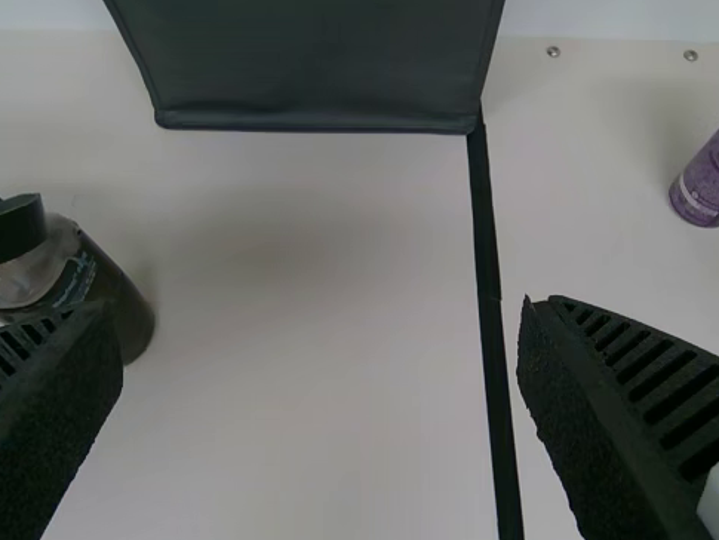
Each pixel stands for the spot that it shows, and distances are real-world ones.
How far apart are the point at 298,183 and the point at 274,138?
0.176 ft

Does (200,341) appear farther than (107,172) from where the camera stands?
No

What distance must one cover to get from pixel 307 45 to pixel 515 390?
0.31 metres

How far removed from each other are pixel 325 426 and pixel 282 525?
7.2 cm

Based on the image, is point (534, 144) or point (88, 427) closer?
point (88, 427)

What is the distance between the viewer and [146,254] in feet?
1.57

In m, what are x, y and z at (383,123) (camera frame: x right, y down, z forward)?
(0.022, -0.133, 0.531)

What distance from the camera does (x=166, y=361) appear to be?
0.44 m

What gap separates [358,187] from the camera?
1.677 feet

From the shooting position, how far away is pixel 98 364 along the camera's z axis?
105mm

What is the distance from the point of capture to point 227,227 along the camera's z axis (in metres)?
0.49

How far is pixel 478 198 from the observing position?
20.04 inches

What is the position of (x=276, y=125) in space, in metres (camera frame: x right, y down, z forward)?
(-0.075, -0.131, 0.530)

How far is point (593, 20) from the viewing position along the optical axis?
57.7 cm

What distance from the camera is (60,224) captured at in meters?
0.32

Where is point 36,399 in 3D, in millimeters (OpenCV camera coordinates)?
(-46, 19, 83)

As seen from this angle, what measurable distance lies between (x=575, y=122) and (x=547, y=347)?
0.50m

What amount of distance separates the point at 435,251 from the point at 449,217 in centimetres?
3.6

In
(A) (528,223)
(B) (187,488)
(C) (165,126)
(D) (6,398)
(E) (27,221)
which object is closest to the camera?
(D) (6,398)

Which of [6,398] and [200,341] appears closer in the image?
[6,398]

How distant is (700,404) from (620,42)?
615mm

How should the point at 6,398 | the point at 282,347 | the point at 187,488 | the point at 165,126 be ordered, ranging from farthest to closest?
the point at 165,126 > the point at 282,347 > the point at 187,488 > the point at 6,398

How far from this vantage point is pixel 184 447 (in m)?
0.41
